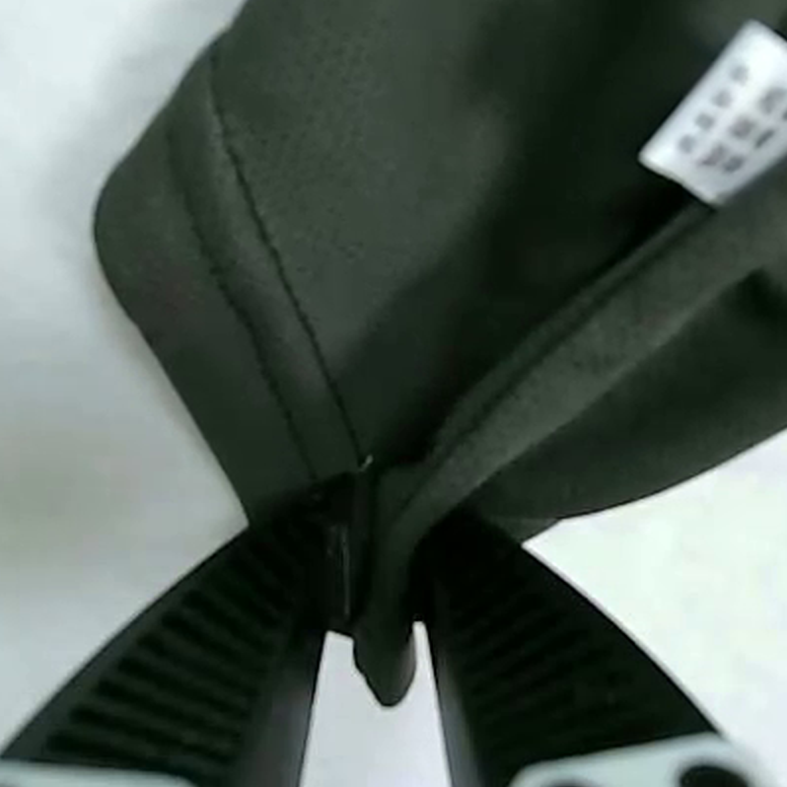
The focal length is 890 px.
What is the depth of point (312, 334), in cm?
11.2
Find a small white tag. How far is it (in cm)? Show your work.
Position in the image: (760, 101)
Edges: (698, 84), (785, 155)
Size in the image = sqrt((785 - 698)^2 + (155 - 84)^2) = 112 px
Physical size: about 1.3 cm
Depth = focal length * physical size / size in the image = 890 * 1.3 / 112 = 10.3 cm
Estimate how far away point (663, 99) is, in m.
0.099
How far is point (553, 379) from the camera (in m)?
0.111
